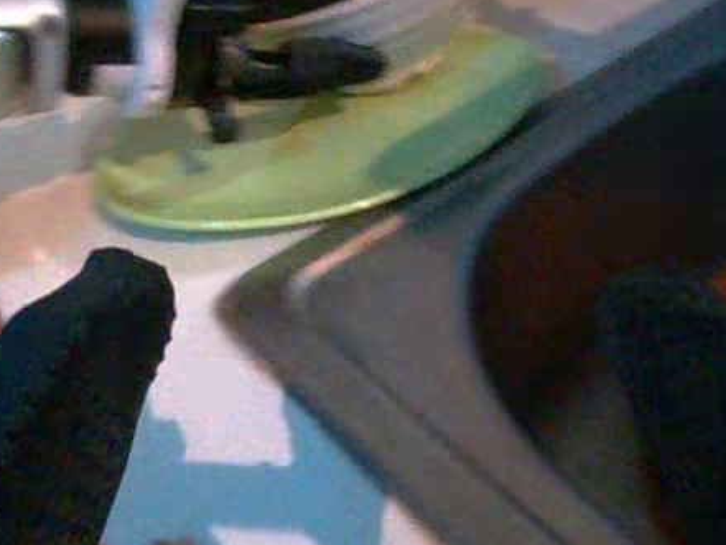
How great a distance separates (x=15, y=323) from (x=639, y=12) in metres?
0.406

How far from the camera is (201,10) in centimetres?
24.0

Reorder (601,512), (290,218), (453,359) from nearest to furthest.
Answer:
(601,512) → (453,359) → (290,218)

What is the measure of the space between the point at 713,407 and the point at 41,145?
1.352 feet

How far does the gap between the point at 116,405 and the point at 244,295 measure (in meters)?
0.167

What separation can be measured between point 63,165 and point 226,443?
243 millimetres

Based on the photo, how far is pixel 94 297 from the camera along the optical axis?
0.082 m

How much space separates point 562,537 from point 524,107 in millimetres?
194

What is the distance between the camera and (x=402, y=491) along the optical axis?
0.587ft

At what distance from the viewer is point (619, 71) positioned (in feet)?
1.100

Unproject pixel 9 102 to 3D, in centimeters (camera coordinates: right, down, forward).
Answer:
(-12.9, -6.1, 23.0)

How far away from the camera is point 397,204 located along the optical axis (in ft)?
0.904

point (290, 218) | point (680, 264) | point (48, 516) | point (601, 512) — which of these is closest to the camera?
point (48, 516)

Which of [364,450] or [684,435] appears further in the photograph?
[364,450]

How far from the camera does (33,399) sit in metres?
0.065

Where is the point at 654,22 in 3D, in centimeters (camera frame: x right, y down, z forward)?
(16.7, -14.4, 37.5)

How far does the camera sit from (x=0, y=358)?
2.77 inches

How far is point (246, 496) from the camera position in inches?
7.40

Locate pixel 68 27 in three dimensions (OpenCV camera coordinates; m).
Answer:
(-0.105, -0.087, 0.224)

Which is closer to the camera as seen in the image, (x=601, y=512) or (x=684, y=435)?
(x=684, y=435)

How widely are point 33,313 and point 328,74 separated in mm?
224

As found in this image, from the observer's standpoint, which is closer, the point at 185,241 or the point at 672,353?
the point at 672,353

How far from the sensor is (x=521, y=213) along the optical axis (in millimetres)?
280
